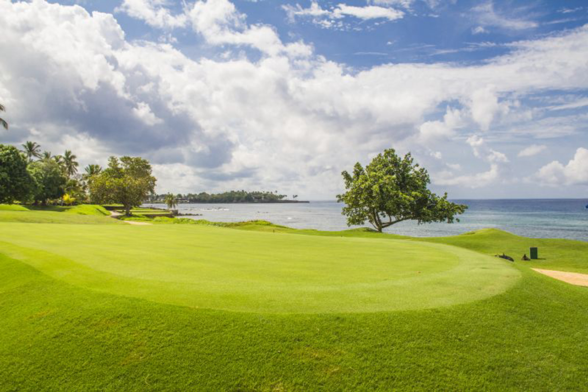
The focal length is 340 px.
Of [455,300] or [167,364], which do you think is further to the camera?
[455,300]

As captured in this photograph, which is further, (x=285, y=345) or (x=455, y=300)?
(x=455, y=300)

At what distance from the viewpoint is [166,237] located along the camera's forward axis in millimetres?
19172

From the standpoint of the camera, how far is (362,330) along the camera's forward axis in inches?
227

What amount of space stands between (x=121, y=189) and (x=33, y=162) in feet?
74.3

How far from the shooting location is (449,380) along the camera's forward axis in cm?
498

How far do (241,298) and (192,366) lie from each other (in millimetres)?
1780

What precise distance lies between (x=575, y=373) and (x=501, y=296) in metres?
2.27

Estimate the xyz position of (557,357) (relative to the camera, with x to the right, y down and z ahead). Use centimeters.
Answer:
(448, 274, 576)

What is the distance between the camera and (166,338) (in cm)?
559

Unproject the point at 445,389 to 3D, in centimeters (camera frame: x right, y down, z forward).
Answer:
(216, 276, 484)

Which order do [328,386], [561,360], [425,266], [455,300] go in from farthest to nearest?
[425,266], [455,300], [561,360], [328,386]

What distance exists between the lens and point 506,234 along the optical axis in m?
29.5

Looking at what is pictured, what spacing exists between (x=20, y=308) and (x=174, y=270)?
3.29 meters

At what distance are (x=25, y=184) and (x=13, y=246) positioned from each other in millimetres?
51416

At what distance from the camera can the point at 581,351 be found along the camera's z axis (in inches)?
237

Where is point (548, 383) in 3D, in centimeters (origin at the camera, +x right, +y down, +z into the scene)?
(388, 285, 517)

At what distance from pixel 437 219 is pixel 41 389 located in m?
37.7

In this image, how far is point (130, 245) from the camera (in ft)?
47.1

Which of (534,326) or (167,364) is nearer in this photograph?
(167,364)

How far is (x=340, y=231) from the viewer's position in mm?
33438

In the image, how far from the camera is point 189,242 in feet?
54.9

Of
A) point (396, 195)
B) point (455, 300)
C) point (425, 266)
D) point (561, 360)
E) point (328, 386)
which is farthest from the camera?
point (396, 195)
